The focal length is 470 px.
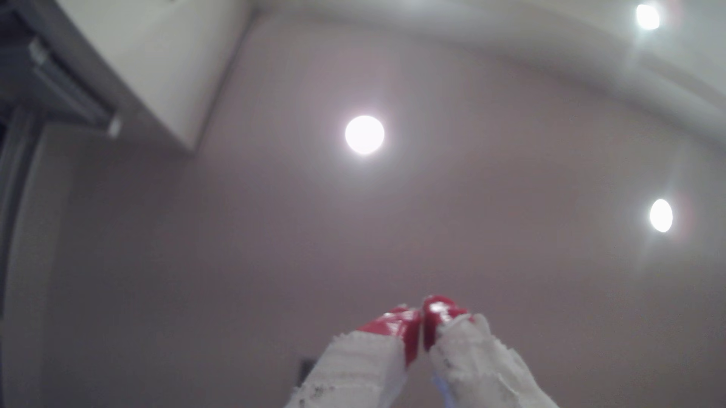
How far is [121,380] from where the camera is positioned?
605mm

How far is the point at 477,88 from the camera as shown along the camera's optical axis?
73.1cm

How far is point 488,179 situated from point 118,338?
0.649 metres

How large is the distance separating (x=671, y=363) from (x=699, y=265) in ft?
0.659

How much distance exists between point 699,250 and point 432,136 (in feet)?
1.907

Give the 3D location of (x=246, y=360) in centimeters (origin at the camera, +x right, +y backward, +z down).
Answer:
(-19.8, -63.1, 21.7)

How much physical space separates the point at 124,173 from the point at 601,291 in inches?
31.94

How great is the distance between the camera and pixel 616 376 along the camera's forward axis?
64.9 centimetres

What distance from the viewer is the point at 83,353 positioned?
1.983 feet

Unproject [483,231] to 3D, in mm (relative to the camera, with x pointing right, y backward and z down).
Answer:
(152, -687, 26)

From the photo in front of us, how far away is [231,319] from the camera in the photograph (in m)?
0.641

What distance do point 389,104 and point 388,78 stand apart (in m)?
0.047

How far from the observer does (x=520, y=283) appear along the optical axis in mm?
674

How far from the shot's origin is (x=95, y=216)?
651 millimetres

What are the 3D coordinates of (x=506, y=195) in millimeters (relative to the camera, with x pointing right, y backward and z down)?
(193, -699, -28)

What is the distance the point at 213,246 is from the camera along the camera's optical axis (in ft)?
2.153

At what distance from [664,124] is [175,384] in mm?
1000

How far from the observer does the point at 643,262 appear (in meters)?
0.692
